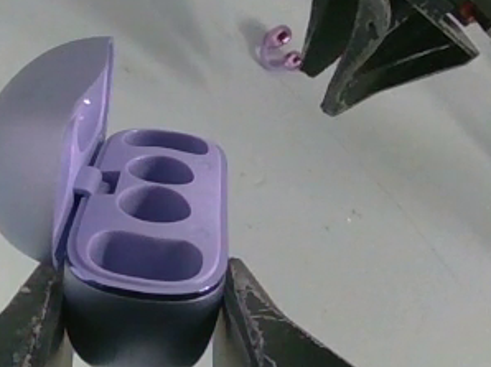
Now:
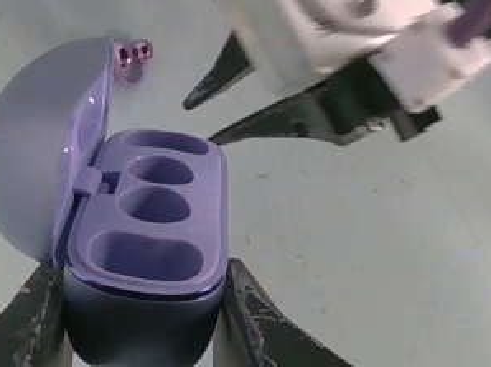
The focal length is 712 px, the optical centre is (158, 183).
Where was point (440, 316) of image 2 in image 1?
[414, 341]
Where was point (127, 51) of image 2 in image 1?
hidden
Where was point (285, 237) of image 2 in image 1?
hidden
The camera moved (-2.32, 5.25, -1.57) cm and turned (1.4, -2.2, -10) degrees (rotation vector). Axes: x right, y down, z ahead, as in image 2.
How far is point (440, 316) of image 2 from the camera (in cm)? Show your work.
In image 1: (414, 341)
Lens distortion: small
With the camera's turn undone = (414, 341) rotated by (-1.4, 2.2, 10) degrees = (413, 407)
Parallax in y = 407 − 316 = 91 px
Pixels from centre = 407 − 183 = 224 px
Depth = (focal length × move down − pixels from centre × move ahead) / parallax = (712 × 5.25 − 224 × (-1.57)) / 91 = (3738 − (-351.68)) / 91 = 4089.68 / 91 = 44.9 cm
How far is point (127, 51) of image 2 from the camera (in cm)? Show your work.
In image 1: hidden, so can't triangulate
Estimated depth ≈ 37.7 cm
